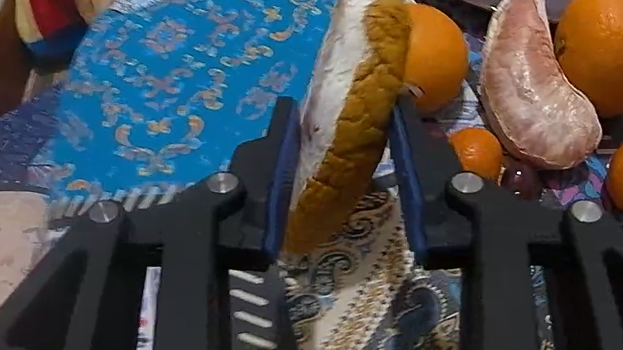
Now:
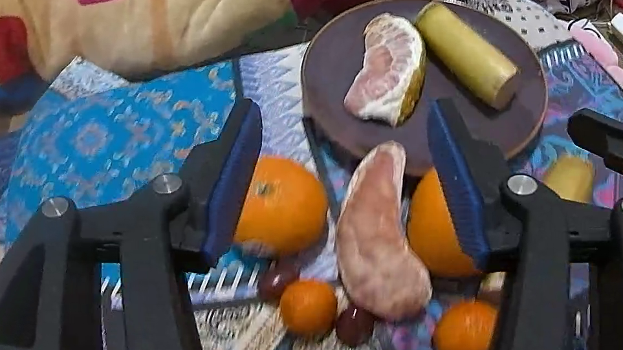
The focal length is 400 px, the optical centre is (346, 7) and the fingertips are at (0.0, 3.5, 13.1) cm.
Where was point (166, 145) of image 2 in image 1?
[259, 31]
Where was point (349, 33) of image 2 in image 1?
out of view
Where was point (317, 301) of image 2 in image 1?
[487, 146]
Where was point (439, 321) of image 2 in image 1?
[610, 164]
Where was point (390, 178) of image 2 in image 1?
[535, 14]
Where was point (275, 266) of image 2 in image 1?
[422, 122]
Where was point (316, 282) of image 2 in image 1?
[478, 129]
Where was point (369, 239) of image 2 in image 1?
[527, 79]
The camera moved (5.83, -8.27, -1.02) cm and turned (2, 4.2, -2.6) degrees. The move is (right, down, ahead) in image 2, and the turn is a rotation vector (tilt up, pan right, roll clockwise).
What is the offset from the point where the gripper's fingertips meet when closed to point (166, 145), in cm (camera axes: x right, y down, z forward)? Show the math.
Same point in image 1: (259, 31)
Lens distortion: too large to triangulate
Depth: about 26.5 cm
Right of the camera: about -13.5 cm
Down from the camera: about 10.4 cm
From the fingertips = (right, down, depth) - fingertips = (-13.5, 10.4, 26.5) - (0.0, 3.5, 13.1) = (-13.5, 6.9, 13.4) cm
Between the fingers? no
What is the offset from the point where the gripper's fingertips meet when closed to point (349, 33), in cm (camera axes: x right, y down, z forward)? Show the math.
Same point in image 1: out of view, so can't triangulate
Depth: about 35.1 cm
Right of the camera = (x - centre x) * depth / focal length = (349 - 346) * 35.1 / 400 = 0.3 cm
Down from the camera = (y - centre y) * depth / focal length = (33 - 7) * 35.1 / 400 = 2.3 cm
From the fingertips = (right, down, depth) - fingertips = (0.3, 2.3, 35.1) - (0.0, 3.5, 13.1) = (0.3, -1.2, 22.0) cm
Between the fingers? no
